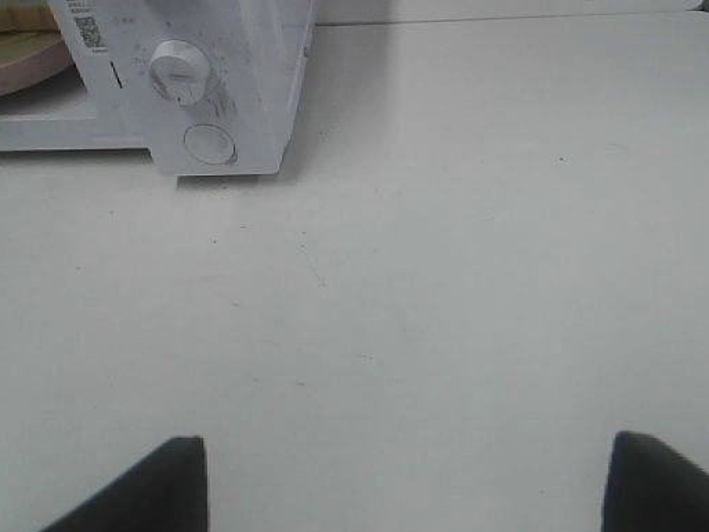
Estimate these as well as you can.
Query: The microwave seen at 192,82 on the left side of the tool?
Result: yes
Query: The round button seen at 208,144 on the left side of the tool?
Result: yes
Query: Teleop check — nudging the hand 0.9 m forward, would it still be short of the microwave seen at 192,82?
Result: no
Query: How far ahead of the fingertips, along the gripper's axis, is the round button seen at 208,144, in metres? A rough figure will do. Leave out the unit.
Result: 0.41
